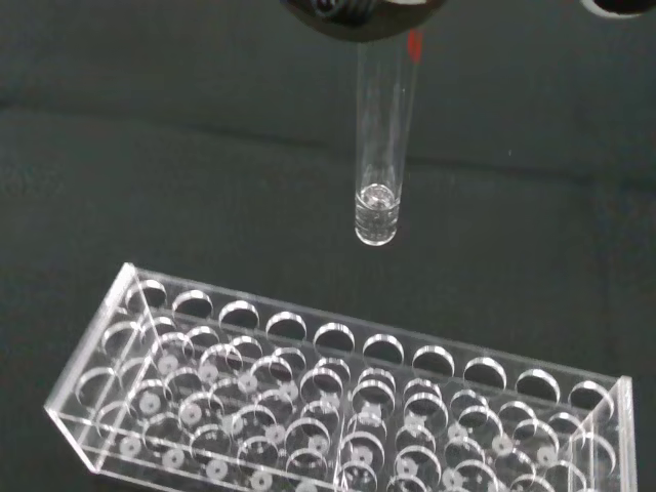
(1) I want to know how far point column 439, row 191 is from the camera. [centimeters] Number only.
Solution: 45.9
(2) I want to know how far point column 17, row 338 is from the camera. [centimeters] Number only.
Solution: 37.1
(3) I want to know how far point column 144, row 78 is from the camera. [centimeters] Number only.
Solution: 52.6
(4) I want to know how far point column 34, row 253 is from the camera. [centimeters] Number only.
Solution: 41.0
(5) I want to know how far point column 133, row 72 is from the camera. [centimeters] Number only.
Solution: 53.0
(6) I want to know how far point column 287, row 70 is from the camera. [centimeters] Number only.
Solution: 54.2
